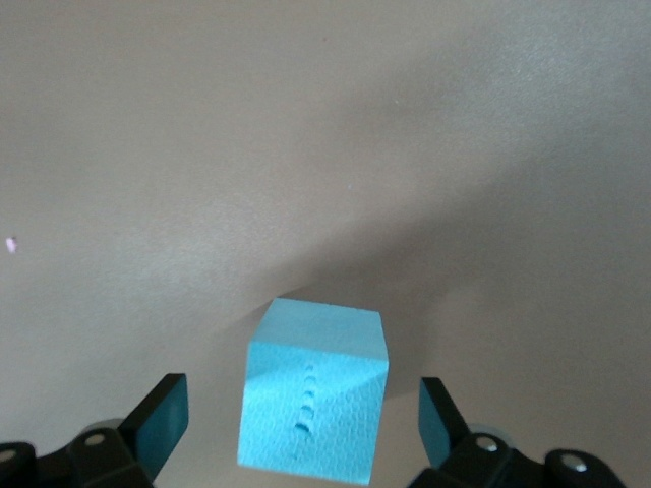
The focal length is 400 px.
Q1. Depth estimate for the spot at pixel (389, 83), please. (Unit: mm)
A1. 202

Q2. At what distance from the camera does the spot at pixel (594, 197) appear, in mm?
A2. 205

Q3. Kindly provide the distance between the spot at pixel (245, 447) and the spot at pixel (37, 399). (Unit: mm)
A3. 161

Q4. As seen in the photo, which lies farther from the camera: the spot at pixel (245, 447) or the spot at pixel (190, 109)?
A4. spot at pixel (190, 109)

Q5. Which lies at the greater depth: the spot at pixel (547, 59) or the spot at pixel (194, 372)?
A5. spot at pixel (194, 372)

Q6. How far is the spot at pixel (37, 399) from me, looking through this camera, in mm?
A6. 243

